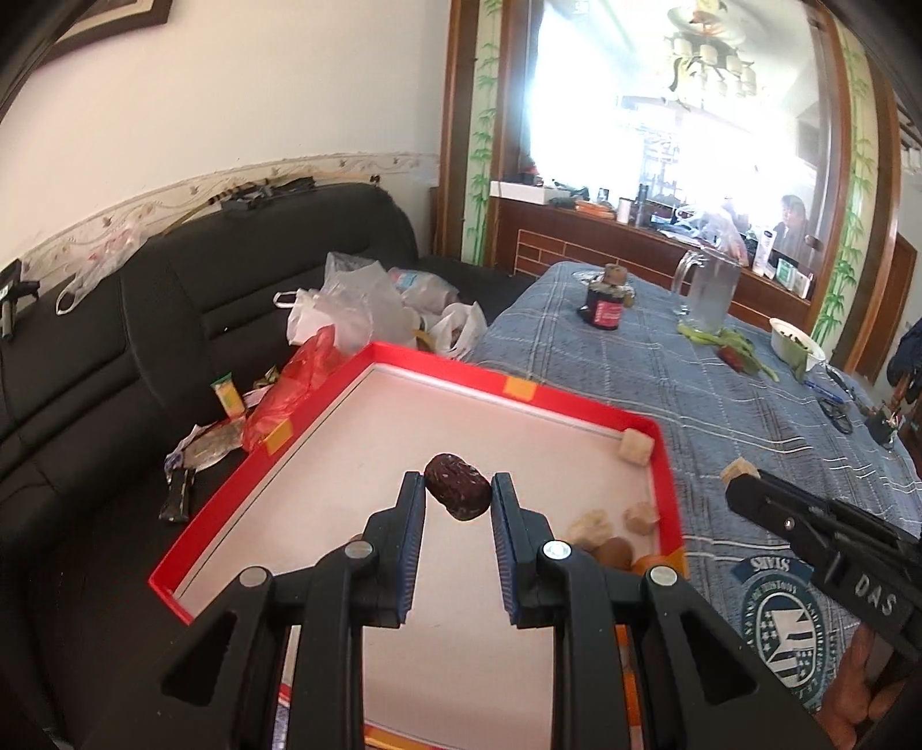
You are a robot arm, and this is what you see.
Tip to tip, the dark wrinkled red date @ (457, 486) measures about 1.0 inches.
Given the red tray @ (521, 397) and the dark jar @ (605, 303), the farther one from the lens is the dark jar.
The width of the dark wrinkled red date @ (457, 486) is 0.7 inches.
